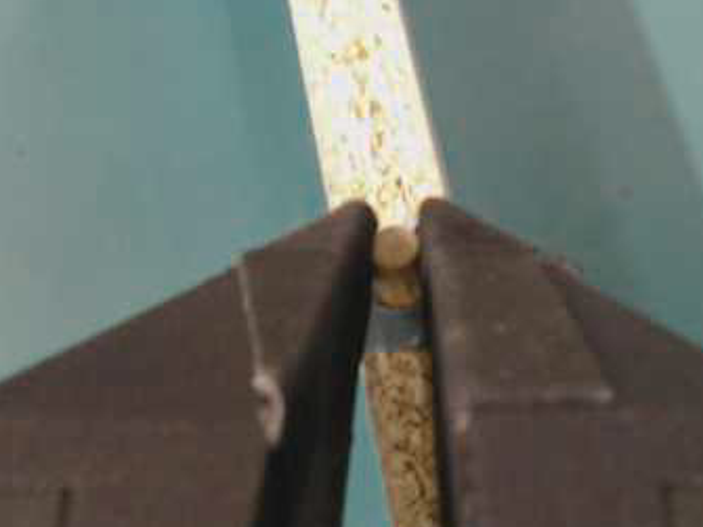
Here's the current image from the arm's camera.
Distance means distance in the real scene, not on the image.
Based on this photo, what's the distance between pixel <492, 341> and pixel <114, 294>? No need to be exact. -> About 14 centimetres
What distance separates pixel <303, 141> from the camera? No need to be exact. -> About 24 centimetres
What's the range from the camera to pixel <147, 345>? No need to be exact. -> About 10 centimetres
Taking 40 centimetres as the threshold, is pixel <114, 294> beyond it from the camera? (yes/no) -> No
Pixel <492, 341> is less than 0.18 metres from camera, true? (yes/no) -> Yes
